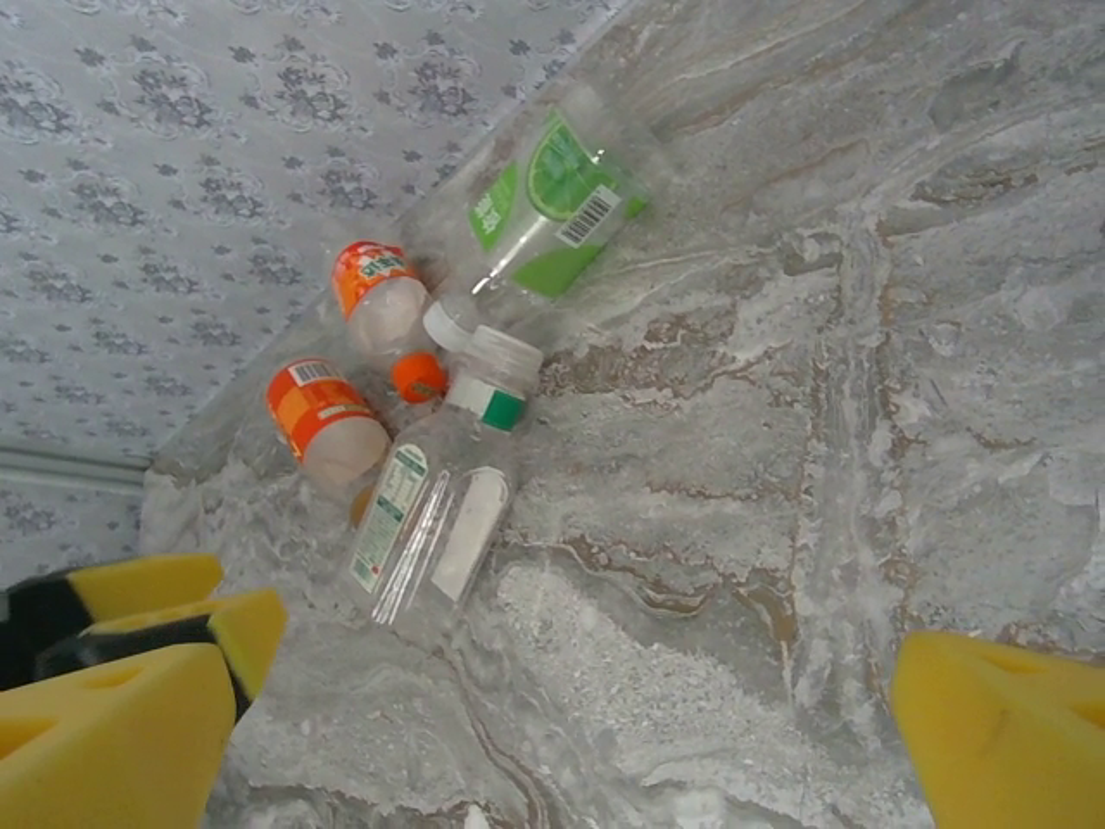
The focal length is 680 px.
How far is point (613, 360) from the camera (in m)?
0.349
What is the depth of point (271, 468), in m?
0.582
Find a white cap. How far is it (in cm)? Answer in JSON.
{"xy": [492, 346], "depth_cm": 34.9}
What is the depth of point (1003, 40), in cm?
25.3
